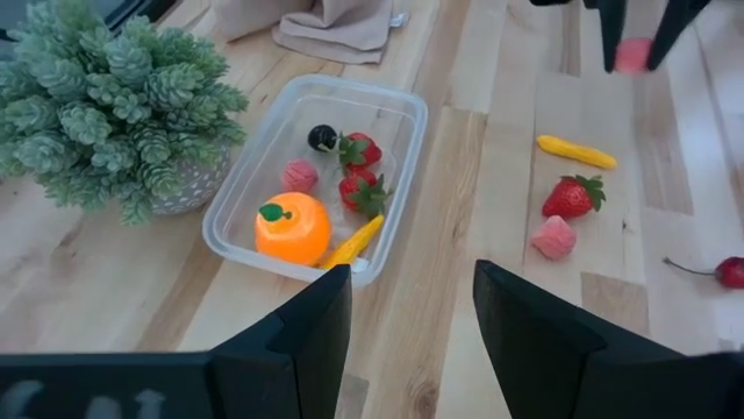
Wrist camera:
> Still short of the beige cloth located at x=334, y=30 after the jaws advance 89 centimeters straight ahead?
[a] Yes
[b] No
[b]
> From the gripper's perspective, how far above or below its aim is the beige cloth located at x=334, y=30?
[a] 10.3 centimeters up
[b] 10.3 centimeters down
[a]
> How far back from the lens is the strawberry located at x=577, y=196?
[a] 28.4 centimeters
[b] 53.8 centimeters
[a]
> need to line the fingers up with the small yellow pepper located at x=551, y=143, which way, left or right?
[a] right
[b] left
[a]
> Compute the distance along the gripper's forward axis from the finger tips to the small yellow pepper located at x=551, y=143.
[a] 37.3 centimeters
[b] 24.1 centimeters
[b]
> The gripper must shift which way to line up with the strawberry located at x=577, y=196, left or right?
[a] right
[b] left
[a]
> Does the end effector need a leftward or rightward shift to align with the beige cloth located at x=334, y=30?
[a] left
[b] right
[a]
